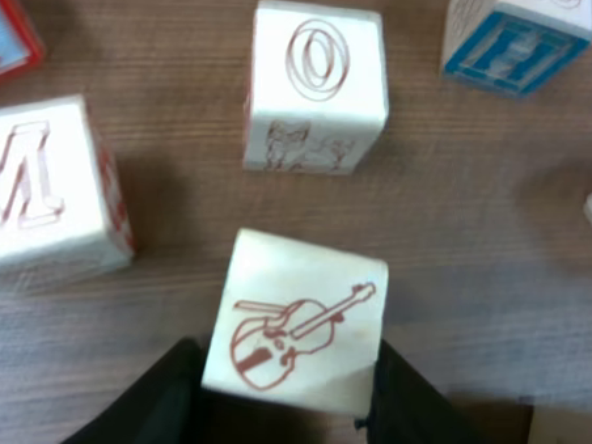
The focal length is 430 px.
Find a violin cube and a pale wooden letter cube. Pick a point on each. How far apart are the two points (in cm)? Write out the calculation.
Violin cube: at (294, 347), depth: about 8.2 cm
Pale wooden letter cube: at (317, 104), depth: about 9.4 cm
Difference in the image plane: about 5.0 cm
Depth difference = 9.4 - 8.2 = 1.2 cm
Distance = sqrt(difference in the image plane^2 + depth difference^2) = sqrt(5.0^2 + 1.2^2) = 5.1 cm
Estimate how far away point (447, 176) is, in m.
0.127
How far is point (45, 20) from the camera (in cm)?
12.2
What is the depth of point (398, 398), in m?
0.068
